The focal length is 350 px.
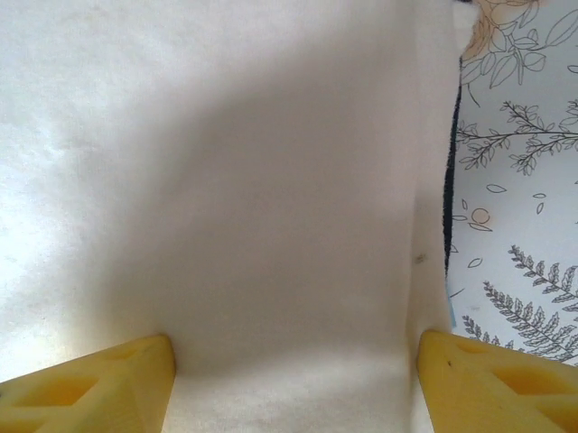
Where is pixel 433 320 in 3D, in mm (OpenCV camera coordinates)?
(40, 30, 100)

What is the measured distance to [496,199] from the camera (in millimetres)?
160

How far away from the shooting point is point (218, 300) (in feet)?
0.319

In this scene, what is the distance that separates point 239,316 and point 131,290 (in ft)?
0.100

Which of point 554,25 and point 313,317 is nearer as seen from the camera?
point 313,317

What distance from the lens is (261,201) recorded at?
0.321 ft

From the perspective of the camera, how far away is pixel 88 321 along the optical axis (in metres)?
0.096

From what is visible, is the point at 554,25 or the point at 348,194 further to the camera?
the point at 554,25

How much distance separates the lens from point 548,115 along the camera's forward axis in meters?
0.158

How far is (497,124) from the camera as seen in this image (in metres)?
0.163

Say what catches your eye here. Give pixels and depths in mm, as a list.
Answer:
- flat t-shirt (272, 180): 98 mm

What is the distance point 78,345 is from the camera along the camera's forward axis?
9.5cm

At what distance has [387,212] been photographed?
0.100 metres

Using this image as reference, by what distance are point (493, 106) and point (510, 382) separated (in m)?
0.136

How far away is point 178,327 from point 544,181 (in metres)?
0.163

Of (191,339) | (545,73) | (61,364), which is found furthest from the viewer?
(545,73)

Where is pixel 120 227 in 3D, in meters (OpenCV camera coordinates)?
(-0.047, 0.003, 0.097)

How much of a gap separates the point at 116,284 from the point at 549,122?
186mm
